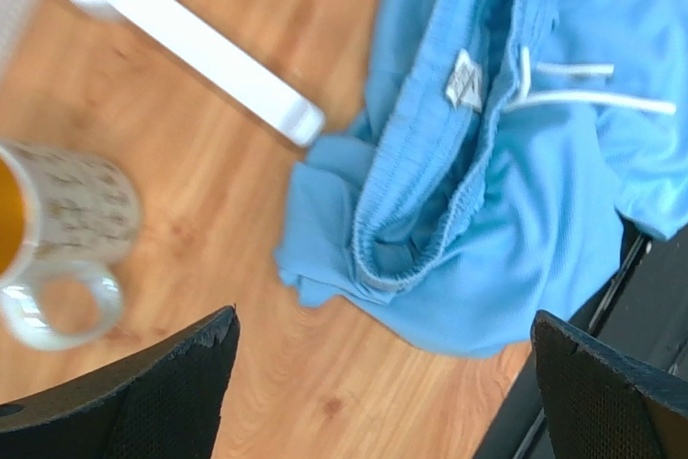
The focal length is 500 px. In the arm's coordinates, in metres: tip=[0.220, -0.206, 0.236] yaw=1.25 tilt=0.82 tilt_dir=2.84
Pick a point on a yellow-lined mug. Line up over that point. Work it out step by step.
Yellow-lined mug: pixel (25, 192)
Spot straight below the gripper: (389, 274)
Offset right in the image ≈ -0.183 m
Offset up in the image ≈ 0.043 m
Image right, in the arm's axes = (cos(yaw), sin(yaw)) = (cos(1.25), sin(1.25)) = (0.315, 0.949)
Image up, in the arm's axes = (-sin(yaw), cos(yaw)) = (-0.949, 0.315)
Move = offset right × image right + offset up × image up = -0.183 × (0.315, 0.949) + 0.043 × (-0.949, 0.315) = (-0.098, -0.160) m
Target = tip + move = (0.220, -0.206) + (-0.098, -0.160) = (0.122, -0.366) m
Length of the move = √((-0.098)² + (-0.160)²) = 0.188 m
Lined up to begin with (within 0.02 m)? 0.188 ≥ 0.02, so no
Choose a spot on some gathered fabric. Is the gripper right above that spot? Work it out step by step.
Gathered fabric: pixel (552, 123)
Spot straight below the gripper: (389, 274)
Offset right in the image ≈ 0.103 m
Offset up in the image ≈ 0.096 m
Image right, in the arm's axes = (cos(yaw), sin(yaw)) = (cos(1.25), sin(1.25)) = (0.315, 0.949)
Image up, in the arm's axes = (-sin(yaw), cos(yaw)) = (-0.949, 0.315)
Move = offset right × image right + offset up × image up = 0.103 × (0.315, 0.949) + 0.096 × (-0.949, 0.315) = (-0.059, 0.128) m
Target = tip + move = (0.220, -0.206) + (-0.059, 0.128) = (0.161, -0.078) m
Length of the move = √((-0.059)² + 0.128²) = 0.141 m
Lined up (within 0.02 m)? 0.141 ≥ 0.02, so no
